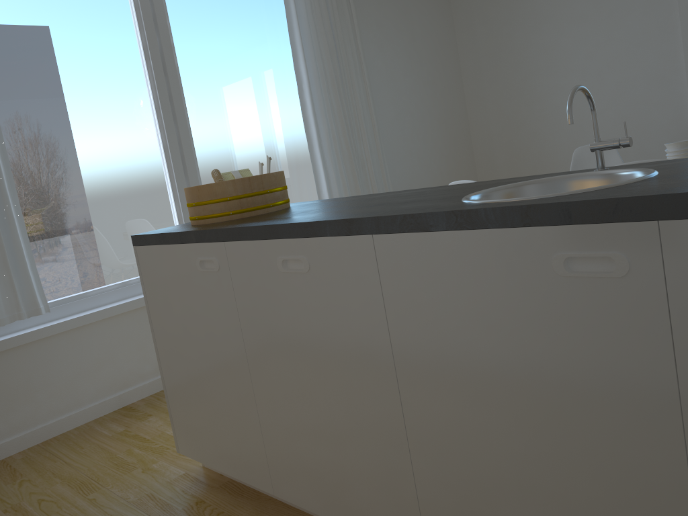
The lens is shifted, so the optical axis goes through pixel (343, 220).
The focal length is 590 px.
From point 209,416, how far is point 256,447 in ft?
0.85

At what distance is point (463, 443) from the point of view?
4.19ft

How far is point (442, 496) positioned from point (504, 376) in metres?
0.38

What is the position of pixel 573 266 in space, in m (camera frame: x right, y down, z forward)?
(0.40, 0.08, 1.04)

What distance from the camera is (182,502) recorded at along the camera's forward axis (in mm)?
2098

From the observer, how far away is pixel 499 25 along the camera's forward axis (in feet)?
17.3

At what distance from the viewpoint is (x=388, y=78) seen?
4.87 meters

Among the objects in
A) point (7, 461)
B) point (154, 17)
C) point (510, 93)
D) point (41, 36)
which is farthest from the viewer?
point (510, 93)

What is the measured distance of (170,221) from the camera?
3532 mm

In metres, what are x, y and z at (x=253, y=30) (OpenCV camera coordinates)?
(-0.61, -1.29, 4.04)

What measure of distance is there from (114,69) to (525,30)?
3454 mm

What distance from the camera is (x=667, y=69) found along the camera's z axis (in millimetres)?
4424

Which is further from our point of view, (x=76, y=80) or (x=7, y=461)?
(x=76, y=80)

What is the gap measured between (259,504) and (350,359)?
0.85m

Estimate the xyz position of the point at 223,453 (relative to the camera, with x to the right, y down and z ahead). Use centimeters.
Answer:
(-41, 79, 202)

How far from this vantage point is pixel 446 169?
5.37 metres

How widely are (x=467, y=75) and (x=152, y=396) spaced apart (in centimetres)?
397

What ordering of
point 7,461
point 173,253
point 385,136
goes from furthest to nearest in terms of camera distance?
point 385,136 → point 7,461 → point 173,253

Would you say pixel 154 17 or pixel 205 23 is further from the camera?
pixel 205 23

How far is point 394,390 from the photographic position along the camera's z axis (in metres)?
1.39

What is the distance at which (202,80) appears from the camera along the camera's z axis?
3.74 meters

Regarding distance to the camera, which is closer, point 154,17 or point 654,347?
point 654,347

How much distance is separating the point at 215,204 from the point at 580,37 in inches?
153
